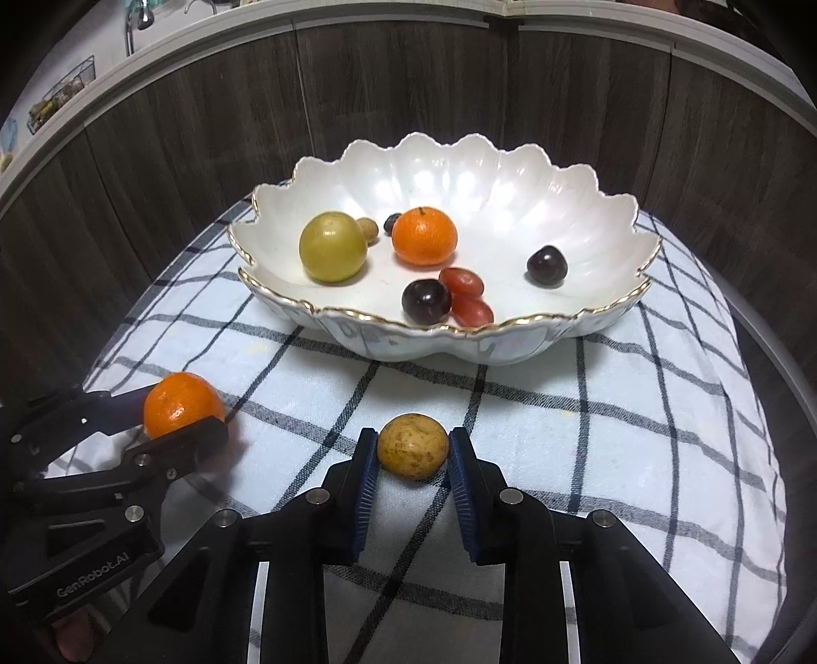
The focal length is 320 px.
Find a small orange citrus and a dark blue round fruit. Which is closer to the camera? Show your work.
Small orange citrus: at (424, 234), depth ≈ 19.8 cm
Dark blue round fruit: at (427, 301), depth ≈ 17.1 cm
Compare the depths: 17.1 < 19.8
Answer: dark blue round fruit
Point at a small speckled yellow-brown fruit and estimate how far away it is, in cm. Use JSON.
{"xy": [412, 446], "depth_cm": 10.5}
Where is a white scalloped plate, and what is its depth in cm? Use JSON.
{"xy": [511, 204], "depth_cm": 26.2}
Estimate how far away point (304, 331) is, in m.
0.196
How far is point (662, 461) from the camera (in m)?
0.120
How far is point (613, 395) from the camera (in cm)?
15.0
